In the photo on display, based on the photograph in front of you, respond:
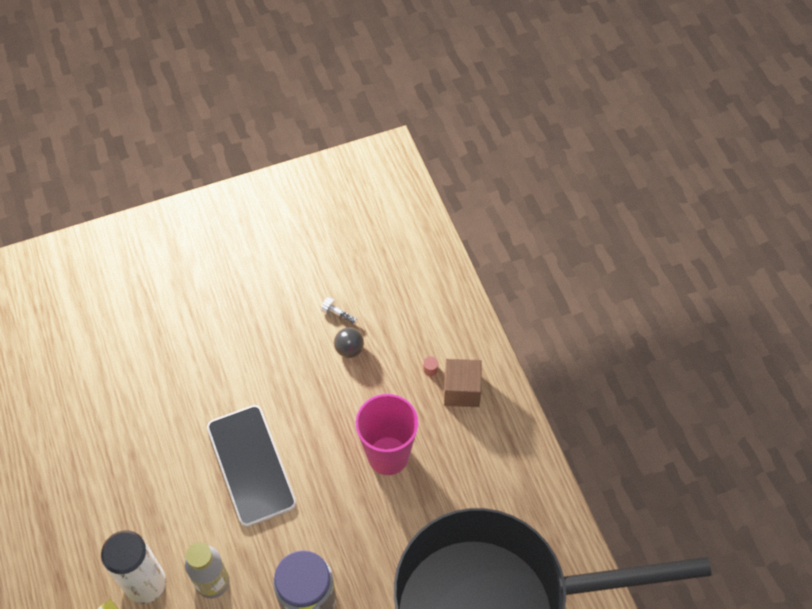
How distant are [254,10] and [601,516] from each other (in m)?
1.55

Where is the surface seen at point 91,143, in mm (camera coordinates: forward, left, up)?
(2750, 745, 380)

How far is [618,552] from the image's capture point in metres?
2.26

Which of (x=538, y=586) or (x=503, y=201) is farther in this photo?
(x=503, y=201)

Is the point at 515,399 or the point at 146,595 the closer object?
the point at 146,595

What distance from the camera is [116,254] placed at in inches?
67.15

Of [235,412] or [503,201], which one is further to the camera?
[503,201]

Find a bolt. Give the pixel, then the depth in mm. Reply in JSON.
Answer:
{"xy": [331, 308], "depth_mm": 1642}

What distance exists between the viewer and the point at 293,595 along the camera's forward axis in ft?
4.46

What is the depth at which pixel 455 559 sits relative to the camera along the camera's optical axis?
1.48 metres

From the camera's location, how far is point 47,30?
2.93 meters

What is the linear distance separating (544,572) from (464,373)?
28.4cm

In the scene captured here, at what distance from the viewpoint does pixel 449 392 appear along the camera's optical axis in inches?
60.82

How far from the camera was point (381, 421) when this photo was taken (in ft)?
4.99

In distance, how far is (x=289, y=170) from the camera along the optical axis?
1780 mm

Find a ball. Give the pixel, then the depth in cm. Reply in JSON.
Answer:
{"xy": [349, 342], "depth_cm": 158.7}

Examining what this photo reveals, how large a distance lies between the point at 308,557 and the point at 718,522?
3.846 ft

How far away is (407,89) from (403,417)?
148.9 centimetres

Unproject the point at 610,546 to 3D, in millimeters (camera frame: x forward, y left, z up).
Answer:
(2264, -400, -472)
